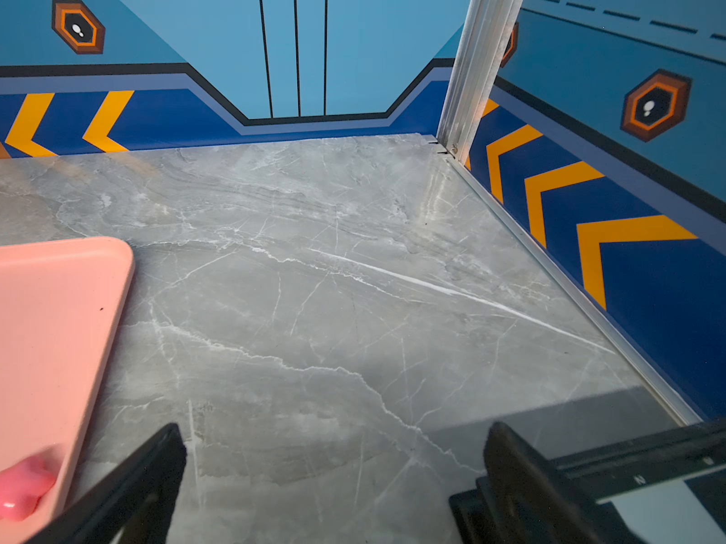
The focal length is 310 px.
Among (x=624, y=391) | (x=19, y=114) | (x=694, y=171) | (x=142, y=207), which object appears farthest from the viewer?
(x=19, y=114)

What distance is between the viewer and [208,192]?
303 millimetres

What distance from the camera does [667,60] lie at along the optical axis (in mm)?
246

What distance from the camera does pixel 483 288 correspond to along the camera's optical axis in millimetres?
258

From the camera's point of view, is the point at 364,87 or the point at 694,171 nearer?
the point at 694,171

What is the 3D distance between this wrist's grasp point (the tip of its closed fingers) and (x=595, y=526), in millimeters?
62

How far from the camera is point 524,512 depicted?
8.6 centimetres

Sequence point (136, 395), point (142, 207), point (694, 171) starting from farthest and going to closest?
point (142, 207), point (694, 171), point (136, 395)

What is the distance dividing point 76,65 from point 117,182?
13.2cm

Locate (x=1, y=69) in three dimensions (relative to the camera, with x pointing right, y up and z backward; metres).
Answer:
(-0.382, 0.200, -0.281)

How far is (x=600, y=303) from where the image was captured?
0.323 m

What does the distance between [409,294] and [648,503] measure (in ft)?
0.494

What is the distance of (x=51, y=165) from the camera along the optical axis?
0.306m

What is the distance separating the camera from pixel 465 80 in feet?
1.350

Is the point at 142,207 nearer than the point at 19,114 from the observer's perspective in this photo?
Yes

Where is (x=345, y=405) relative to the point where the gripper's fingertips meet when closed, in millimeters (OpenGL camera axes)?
(-3, -25, -86)

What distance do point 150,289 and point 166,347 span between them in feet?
0.176

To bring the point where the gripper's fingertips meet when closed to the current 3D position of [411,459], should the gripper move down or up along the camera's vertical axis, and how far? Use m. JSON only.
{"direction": "down", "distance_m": 0.044}

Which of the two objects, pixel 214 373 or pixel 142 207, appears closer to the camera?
pixel 214 373

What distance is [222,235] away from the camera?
10.37 inches

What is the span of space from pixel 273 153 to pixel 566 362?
1.143 ft

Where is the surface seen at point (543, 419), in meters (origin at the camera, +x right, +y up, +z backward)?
(0.105, -0.081, -0.193)

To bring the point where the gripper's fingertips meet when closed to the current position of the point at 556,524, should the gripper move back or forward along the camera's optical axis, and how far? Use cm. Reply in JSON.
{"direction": "back", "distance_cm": 2.4}

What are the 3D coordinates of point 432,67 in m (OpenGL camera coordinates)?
(0.092, 0.257, -0.417)

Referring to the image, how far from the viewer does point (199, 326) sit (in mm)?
202

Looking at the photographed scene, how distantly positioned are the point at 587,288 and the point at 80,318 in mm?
434

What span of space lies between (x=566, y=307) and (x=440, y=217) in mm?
127
